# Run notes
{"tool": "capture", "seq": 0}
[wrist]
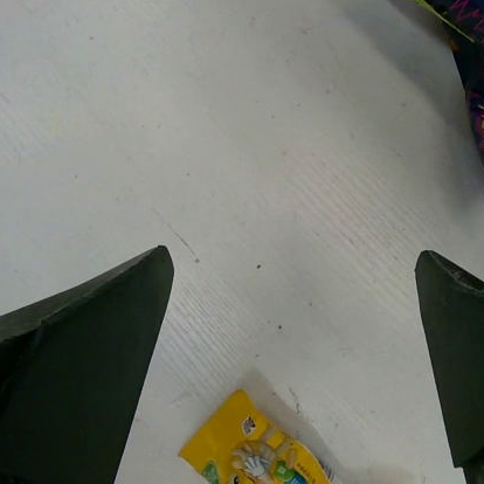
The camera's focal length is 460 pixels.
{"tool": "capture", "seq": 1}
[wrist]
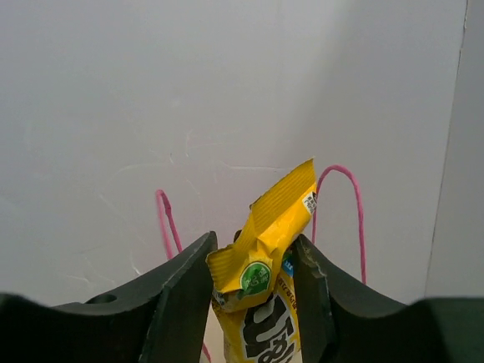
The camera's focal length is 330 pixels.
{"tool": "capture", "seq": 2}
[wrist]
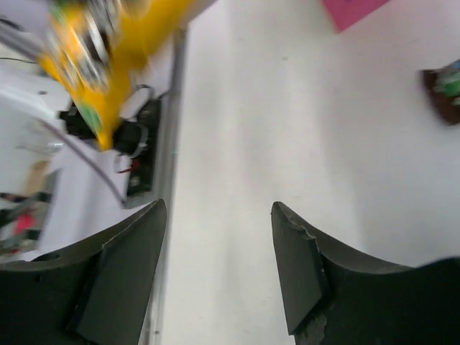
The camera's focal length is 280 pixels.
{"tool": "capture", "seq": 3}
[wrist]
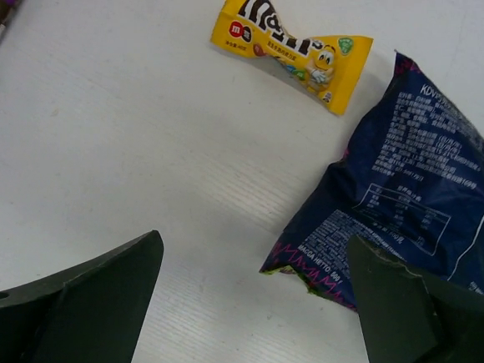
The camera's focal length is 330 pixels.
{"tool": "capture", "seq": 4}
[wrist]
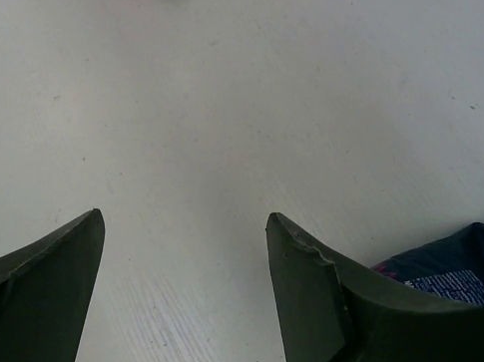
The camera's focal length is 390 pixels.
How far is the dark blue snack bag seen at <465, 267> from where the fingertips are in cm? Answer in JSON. {"estimate_cm": 17.9}
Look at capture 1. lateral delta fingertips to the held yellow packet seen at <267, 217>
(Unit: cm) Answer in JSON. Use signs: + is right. {"right_cm": 0.6}
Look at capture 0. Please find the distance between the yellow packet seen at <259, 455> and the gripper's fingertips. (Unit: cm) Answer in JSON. {"estimate_cm": 14.7}
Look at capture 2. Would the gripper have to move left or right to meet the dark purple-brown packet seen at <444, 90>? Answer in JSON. {"estimate": "right"}
